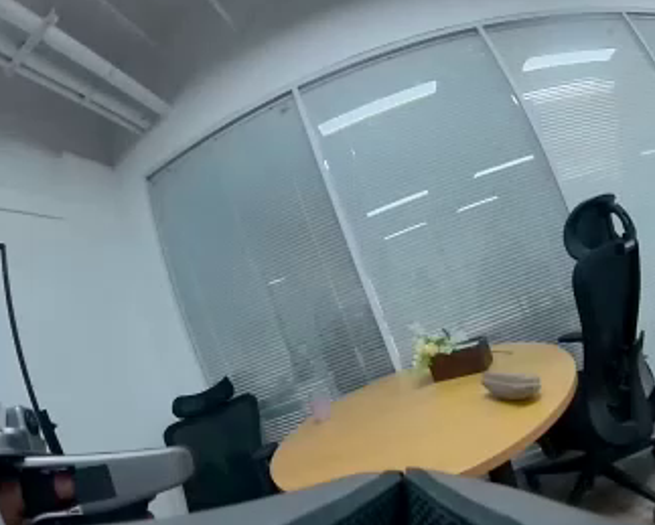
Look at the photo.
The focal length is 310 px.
[INFO] pixel (136, 256) / the case at (516, 388) distance: 204 centimetres
[INFO] the case at (516, 388) distance from viewpoint: 53 centimetres
[INFO] range to pixel (522, 246): 129 centimetres
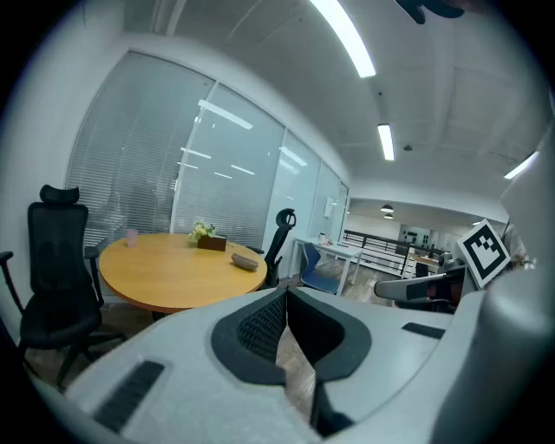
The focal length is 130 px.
[INFO] pixel (268, 121) / the case at (247, 261) distance: 174 centimetres
[INFO] the case at (247, 261) distance from viewpoint: 67 centimetres
[INFO] range to pixel (173, 198): 97 centimetres
